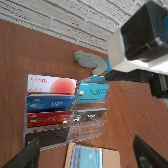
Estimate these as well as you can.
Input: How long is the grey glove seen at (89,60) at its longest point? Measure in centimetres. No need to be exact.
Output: Approximately 15 centimetres
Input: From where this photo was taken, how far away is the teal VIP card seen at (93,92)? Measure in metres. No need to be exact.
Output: Approximately 0.25 metres
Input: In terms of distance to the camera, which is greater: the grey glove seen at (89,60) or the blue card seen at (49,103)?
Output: The grey glove
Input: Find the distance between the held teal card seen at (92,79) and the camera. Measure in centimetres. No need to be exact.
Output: Approximately 21 centimetres
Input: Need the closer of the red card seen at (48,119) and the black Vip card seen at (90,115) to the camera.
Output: The red card
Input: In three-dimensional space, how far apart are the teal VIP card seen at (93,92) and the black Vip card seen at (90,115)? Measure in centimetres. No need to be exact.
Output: Approximately 6 centimetres
